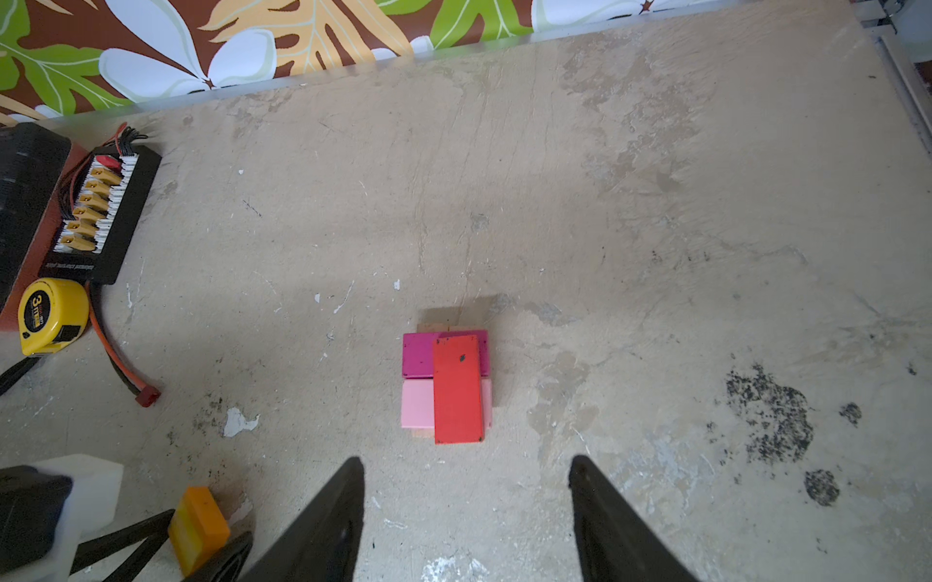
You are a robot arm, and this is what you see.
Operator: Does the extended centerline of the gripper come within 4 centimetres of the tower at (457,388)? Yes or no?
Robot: No.
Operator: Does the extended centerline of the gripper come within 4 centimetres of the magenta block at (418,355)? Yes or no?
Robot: No.
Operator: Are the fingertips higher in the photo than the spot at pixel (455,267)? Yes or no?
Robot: No.
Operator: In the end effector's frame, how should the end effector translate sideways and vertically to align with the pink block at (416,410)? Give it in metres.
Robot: left 0.03, down 0.08
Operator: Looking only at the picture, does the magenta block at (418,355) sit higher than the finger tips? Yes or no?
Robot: Yes.
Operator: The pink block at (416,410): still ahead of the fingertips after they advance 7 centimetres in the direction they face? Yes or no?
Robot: Yes.
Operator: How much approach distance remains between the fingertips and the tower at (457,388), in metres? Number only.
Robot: 0.09
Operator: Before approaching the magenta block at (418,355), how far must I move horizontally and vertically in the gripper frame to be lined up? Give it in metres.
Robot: left 0.03, down 0.05
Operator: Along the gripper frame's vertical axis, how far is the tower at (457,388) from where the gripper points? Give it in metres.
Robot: down 0.06
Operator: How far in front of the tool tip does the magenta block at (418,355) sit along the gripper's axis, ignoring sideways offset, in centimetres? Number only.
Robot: 12
